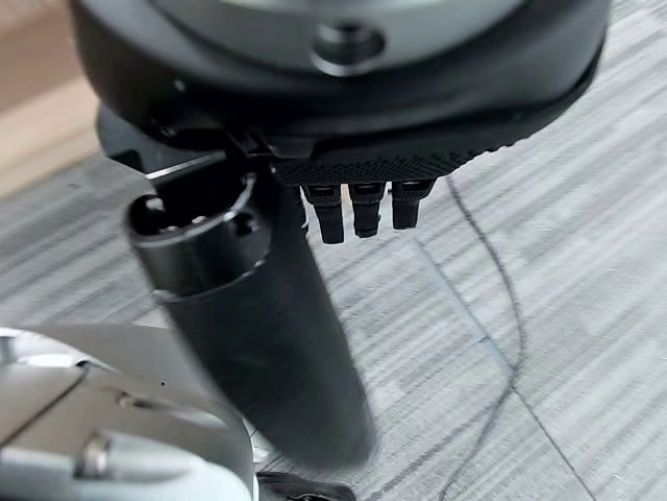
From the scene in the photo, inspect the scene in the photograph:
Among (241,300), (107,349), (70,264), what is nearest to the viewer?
(241,300)

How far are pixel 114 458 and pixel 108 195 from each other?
2.223 ft

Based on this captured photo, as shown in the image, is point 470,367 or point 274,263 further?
point 470,367

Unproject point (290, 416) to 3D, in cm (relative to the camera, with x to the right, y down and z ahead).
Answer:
(-1.1, 3.9, 7.9)

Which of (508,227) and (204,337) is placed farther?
(508,227)

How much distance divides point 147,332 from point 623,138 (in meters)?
0.894

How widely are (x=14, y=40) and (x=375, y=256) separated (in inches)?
23.55

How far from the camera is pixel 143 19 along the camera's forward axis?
0.122ft

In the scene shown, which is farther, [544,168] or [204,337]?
[544,168]

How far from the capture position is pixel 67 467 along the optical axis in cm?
8.6

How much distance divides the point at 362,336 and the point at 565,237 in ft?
1.391

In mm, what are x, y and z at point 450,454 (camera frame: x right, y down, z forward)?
(189, 310, 508)

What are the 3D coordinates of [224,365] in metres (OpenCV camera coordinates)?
(-0.022, 0.021, 0.065)

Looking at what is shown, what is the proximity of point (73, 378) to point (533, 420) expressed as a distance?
0.624 metres

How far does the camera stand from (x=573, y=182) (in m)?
0.621

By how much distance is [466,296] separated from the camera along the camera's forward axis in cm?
56.7

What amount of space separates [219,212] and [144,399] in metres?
0.091

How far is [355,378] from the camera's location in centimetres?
10.2

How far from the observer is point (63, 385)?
11.0 centimetres

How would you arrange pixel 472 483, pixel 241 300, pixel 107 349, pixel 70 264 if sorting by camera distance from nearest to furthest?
pixel 241 300 → pixel 107 349 → pixel 472 483 → pixel 70 264

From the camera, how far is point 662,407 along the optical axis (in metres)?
0.521

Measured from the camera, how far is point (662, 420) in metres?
0.517

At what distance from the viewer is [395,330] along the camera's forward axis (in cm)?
55.4
